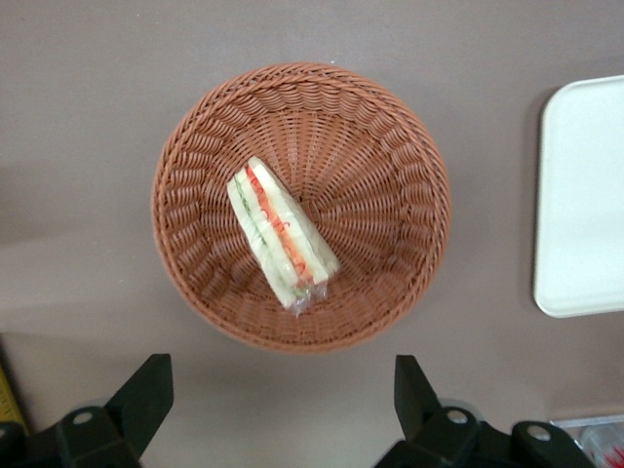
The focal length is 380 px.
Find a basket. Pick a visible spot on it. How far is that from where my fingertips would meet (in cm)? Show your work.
Where the fingertips would meet: at (286, 360), depth ≈ 16.3 cm
Basket: at (352, 153), depth ≈ 39.6 cm
Forward = object depth - fingertip depth = 39.6 - 16.3 = 23.3 cm
Right of the fingertips ≈ 5.2 cm
Down from the fingertips ≈ -14.2 cm
Distance = sqrt(forward^2 + right^2 + down^2) = sqrt(23.3^2 + 5.2^2 + (-14.2)^2) = 27.8 cm
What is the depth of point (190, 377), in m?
0.489
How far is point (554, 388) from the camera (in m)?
0.498
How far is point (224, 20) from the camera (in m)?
0.367
